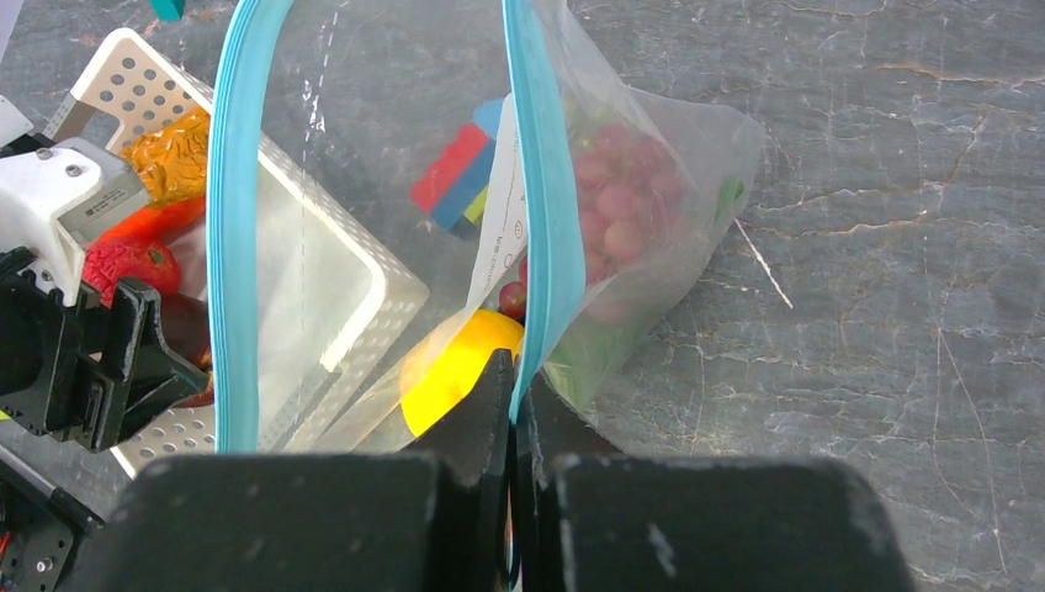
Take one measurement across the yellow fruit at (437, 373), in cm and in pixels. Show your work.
Actual span ≈ 6.9 cm
Endpoints: (400, 405), (505, 317)
Apparent span = √((505 - 400)² + (405 - 317)²) = 137 px
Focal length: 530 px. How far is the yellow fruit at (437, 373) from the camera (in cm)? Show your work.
Distance from the camera = focal length · actual span / apparent span = 530 · 6.9 / 137 = 26.7 cm
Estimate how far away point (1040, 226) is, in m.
0.280
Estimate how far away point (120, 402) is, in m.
0.288
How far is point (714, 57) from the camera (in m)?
0.335
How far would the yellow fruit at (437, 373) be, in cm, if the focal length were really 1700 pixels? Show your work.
Distance from the camera = focal length · actual span / apparent span = 1700 · 6.9 / 137 = 85.6 cm
